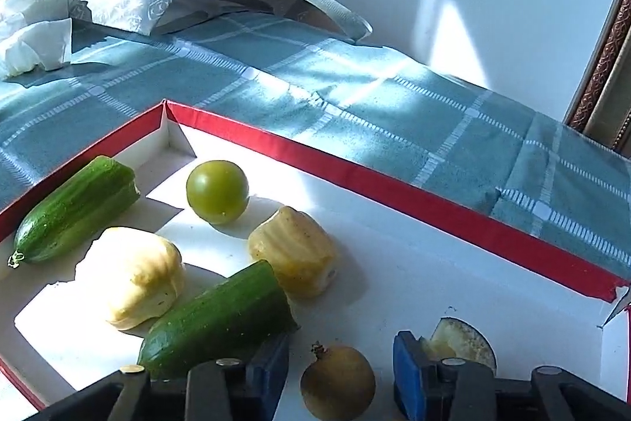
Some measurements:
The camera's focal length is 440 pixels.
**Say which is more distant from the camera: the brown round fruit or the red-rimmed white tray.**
red-rimmed white tray

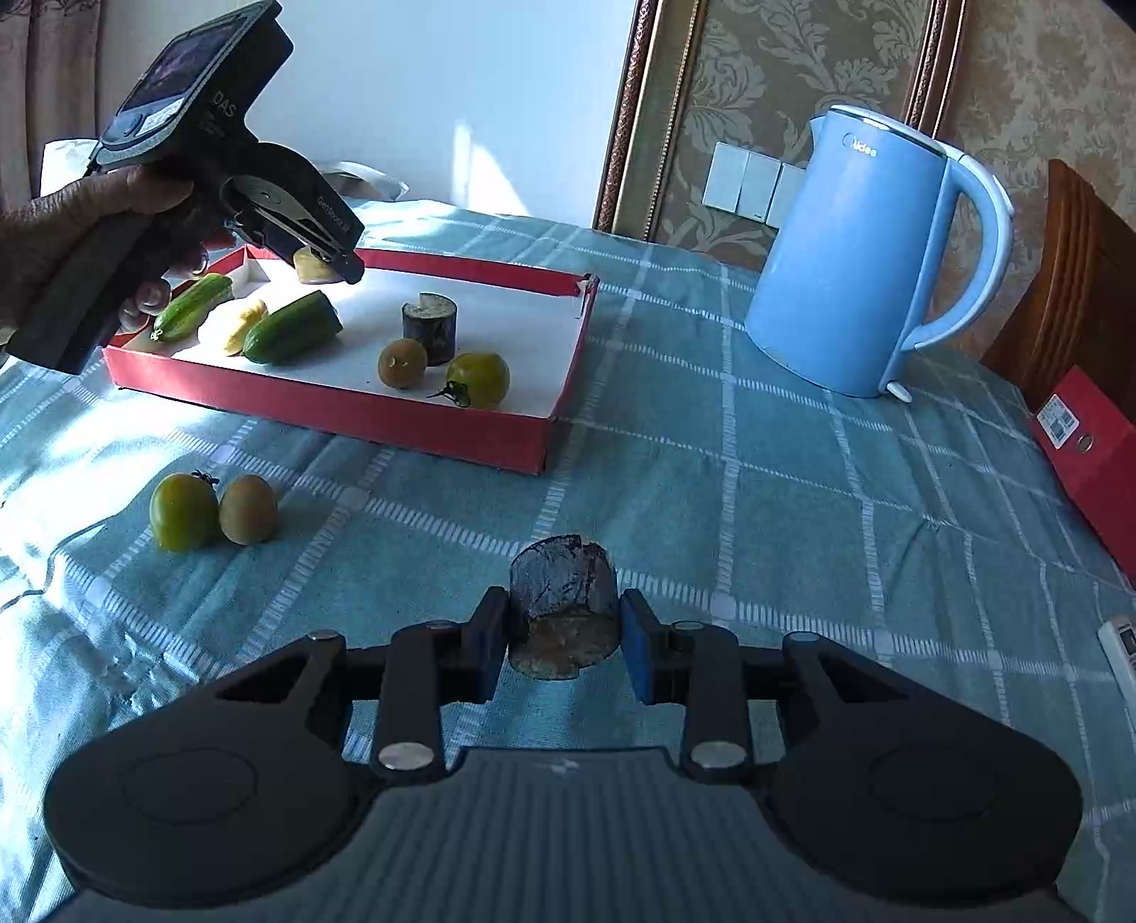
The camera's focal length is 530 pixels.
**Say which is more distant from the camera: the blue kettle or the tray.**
blue kettle

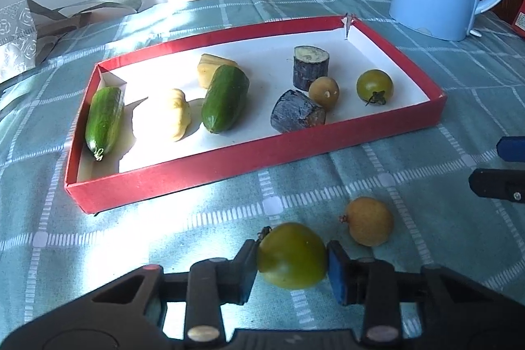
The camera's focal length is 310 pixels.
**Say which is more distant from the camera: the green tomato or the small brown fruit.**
small brown fruit

